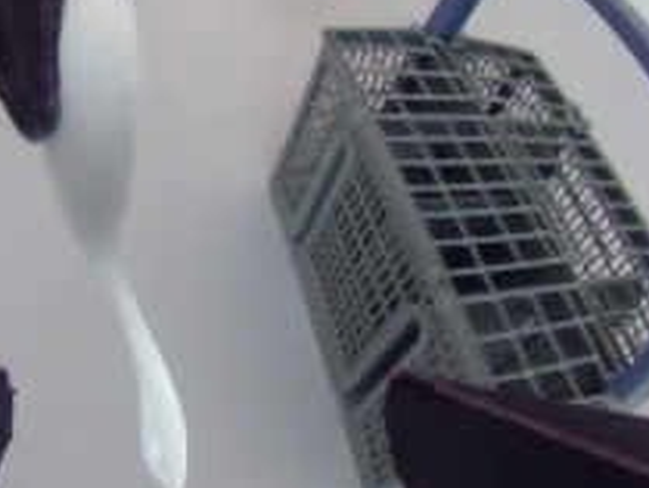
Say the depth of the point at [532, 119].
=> Depth: 14.5 inches.
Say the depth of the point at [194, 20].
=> Depth: 20.5 inches.
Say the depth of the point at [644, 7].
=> Depth: 31.3 inches.
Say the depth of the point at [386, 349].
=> Depth: 12.6 inches.
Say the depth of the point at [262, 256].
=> Depth: 16.0 inches.
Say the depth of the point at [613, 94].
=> Depth: 26.8 inches.
